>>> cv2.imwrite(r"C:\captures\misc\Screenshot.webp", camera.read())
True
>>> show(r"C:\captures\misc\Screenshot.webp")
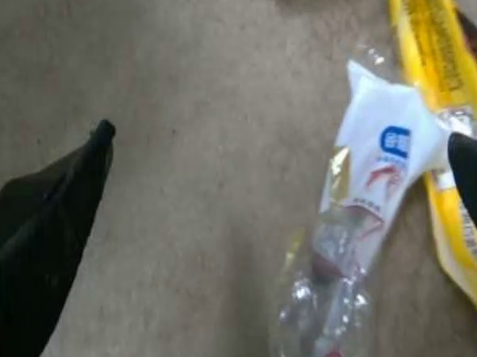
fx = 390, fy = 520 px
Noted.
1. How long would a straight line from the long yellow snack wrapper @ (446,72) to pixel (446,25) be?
About 0.014 meters.
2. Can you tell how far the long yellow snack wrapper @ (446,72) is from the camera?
About 0.157 meters.
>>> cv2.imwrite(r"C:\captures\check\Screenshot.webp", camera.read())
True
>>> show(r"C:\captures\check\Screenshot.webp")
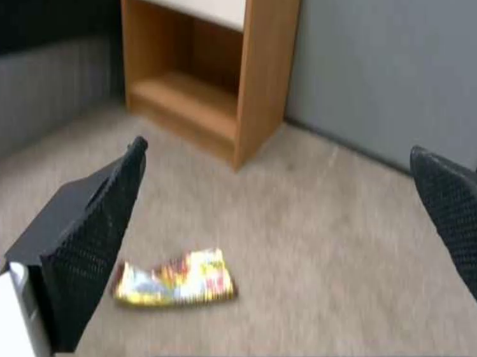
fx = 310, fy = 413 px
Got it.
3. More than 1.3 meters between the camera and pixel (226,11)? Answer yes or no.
No.
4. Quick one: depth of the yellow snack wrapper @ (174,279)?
About 0.518 meters.
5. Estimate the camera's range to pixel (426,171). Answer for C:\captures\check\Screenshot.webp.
About 0.108 meters.
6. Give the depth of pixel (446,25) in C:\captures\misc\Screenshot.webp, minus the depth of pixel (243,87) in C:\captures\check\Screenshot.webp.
-0.540 meters.
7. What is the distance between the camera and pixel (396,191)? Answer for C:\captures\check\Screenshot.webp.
About 0.801 meters.
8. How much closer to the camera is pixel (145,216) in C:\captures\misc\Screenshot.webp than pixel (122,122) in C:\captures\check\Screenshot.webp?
0.717 meters.
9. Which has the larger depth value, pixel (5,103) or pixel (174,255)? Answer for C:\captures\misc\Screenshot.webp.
Pixel (5,103).
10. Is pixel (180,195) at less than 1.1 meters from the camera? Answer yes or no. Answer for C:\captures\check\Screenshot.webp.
Yes.
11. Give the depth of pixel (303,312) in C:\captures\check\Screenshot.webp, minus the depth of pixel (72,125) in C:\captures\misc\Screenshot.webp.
0.321 meters.
